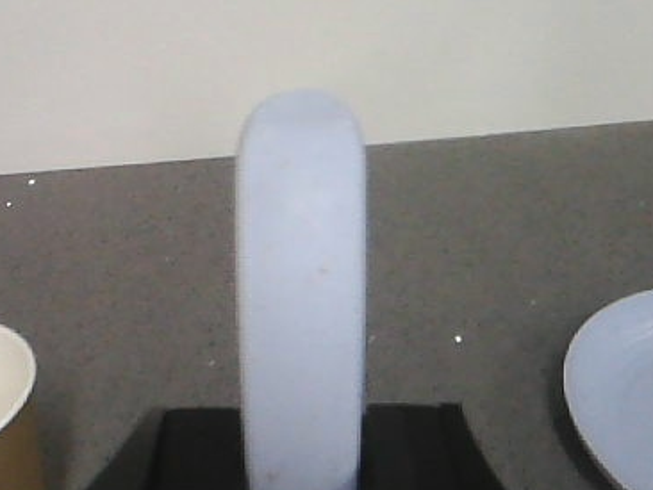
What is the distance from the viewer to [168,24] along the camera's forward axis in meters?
0.734

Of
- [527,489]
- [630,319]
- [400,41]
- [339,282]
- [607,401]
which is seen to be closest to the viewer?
[339,282]

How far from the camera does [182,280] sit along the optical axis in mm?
647

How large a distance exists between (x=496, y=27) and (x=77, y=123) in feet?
1.236

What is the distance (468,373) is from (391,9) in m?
0.347

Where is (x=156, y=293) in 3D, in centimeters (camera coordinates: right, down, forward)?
(-12.3, 3.5, 63.5)

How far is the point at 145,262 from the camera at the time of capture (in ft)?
2.184

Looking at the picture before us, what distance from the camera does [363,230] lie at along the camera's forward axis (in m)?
0.089

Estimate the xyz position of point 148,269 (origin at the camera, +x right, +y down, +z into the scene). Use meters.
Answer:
(-0.133, 0.019, 0.659)

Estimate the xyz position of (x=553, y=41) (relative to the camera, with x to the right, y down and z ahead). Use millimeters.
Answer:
(203, -181, 798)

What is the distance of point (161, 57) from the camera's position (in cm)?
74.8

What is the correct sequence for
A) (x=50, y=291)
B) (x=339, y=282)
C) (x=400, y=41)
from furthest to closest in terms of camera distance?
1. (x=400, y=41)
2. (x=50, y=291)
3. (x=339, y=282)

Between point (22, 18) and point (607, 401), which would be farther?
point (22, 18)

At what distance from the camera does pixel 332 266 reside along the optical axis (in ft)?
0.289

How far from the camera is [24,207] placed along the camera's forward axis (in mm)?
736

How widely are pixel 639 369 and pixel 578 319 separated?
0.205 feet

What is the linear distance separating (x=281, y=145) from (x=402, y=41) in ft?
2.328

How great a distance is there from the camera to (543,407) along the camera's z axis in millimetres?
533

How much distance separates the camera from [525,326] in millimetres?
597

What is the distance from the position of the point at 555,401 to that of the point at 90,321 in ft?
1.023

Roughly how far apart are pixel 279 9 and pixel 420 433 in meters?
0.677

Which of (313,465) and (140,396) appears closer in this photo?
(313,465)

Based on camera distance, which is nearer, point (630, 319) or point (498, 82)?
point (630, 319)
